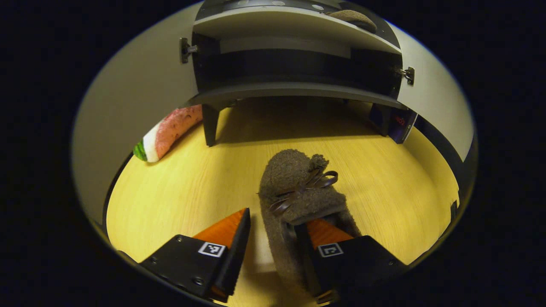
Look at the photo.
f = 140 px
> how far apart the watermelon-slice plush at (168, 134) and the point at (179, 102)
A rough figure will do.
About 15 cm
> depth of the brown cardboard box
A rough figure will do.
No brown cardboard box visible
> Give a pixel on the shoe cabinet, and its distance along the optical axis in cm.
(294, 87), 20 cm
